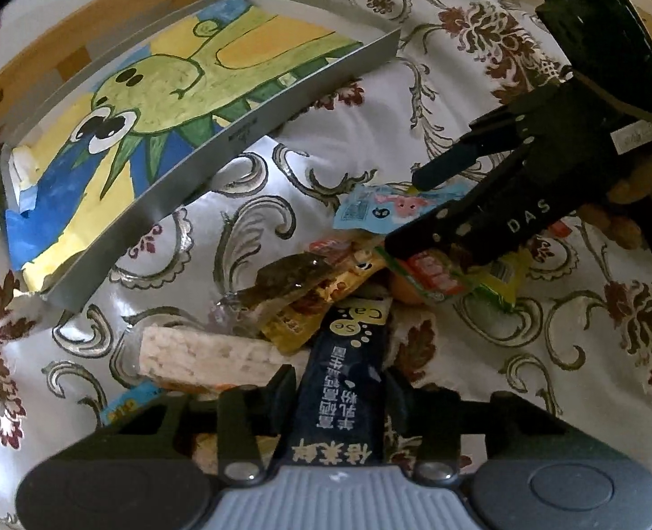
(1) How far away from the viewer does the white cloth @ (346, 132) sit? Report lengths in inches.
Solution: 9.4
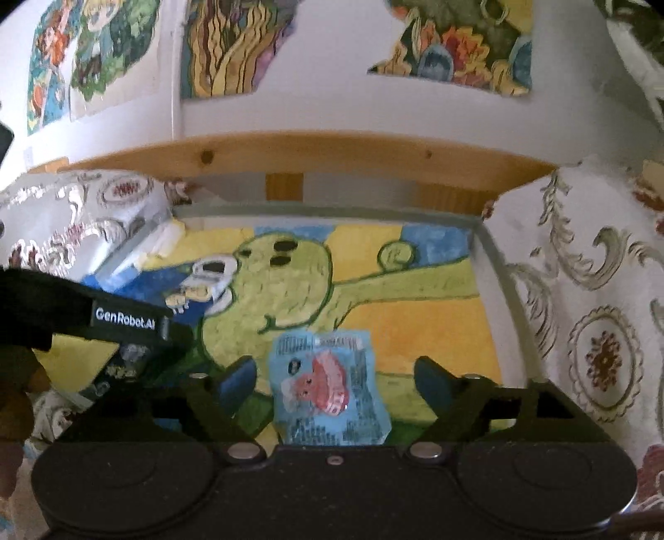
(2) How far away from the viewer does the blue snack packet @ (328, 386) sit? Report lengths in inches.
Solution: 6.5
